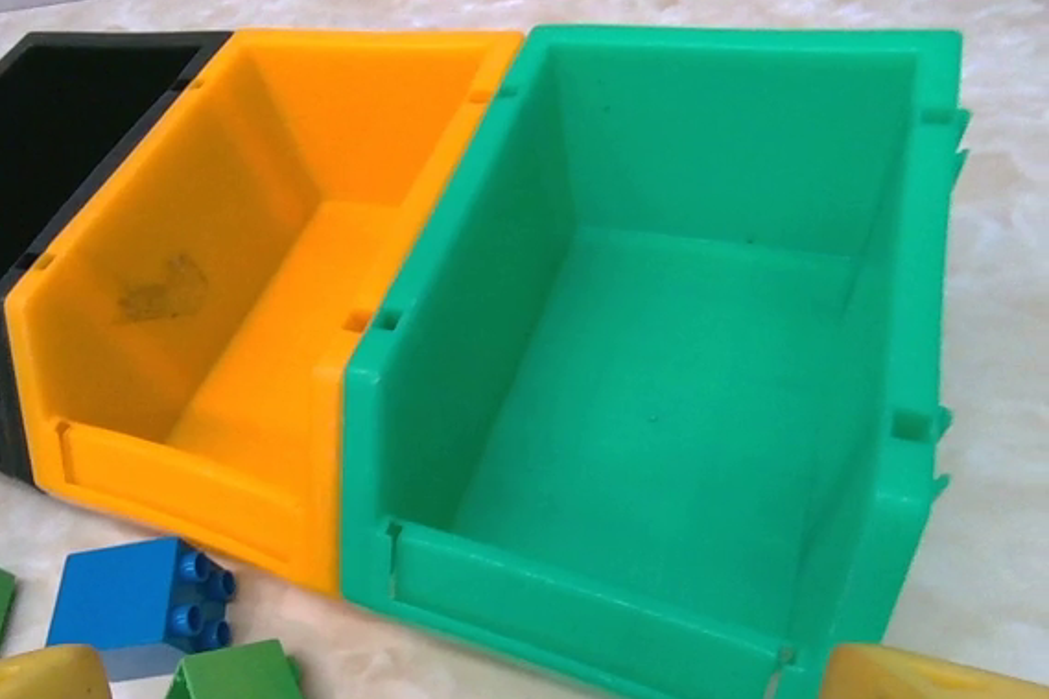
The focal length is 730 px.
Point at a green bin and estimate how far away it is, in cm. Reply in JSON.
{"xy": [664, 327], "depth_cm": 24.9}
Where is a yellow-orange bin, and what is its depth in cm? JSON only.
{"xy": [242, 272], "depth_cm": 29.3}
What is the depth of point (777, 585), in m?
0.196
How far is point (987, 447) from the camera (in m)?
0.206
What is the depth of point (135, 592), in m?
0.209
